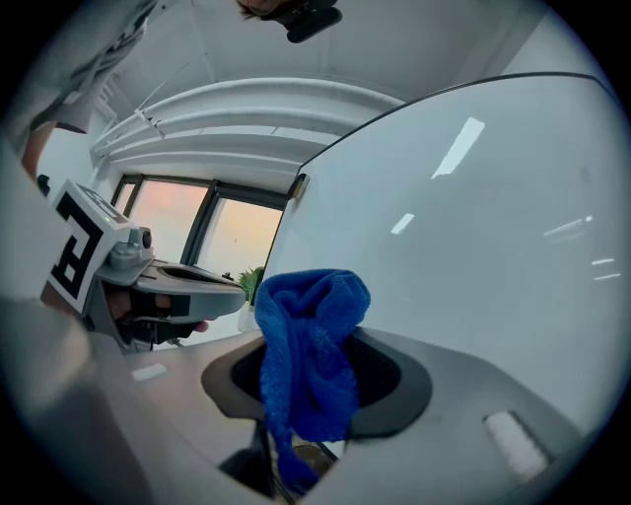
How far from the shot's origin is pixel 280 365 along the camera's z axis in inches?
2.65

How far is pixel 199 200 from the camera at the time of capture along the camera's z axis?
4.141 ft

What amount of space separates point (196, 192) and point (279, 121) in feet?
3.950

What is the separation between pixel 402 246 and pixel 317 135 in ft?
3.060

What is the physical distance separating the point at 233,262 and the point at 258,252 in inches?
10.10

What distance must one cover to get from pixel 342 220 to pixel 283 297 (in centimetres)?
29.6

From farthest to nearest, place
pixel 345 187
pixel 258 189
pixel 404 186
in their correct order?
pixel 258 189 > pixel 345 187 > pixel 404 186

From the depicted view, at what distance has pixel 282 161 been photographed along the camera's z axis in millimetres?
960

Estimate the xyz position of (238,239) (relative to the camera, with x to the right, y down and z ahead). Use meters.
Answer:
(-0.693, -0.116, 1.218)

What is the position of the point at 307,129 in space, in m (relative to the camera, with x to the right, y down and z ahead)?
(-0.060, -0.742, 0.752)

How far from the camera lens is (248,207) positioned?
4.102ft

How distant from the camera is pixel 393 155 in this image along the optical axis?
28.4 cm

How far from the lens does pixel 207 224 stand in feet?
3.986

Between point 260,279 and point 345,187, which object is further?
point 260,279

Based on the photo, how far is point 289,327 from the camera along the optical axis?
0.269ft

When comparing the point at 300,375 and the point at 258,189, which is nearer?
the point at 300,375

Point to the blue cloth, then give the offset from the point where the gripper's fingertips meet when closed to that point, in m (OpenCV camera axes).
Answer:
(311,354), offset (0.003, 0.007, -0.028)

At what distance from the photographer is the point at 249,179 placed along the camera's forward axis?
3.598 ft
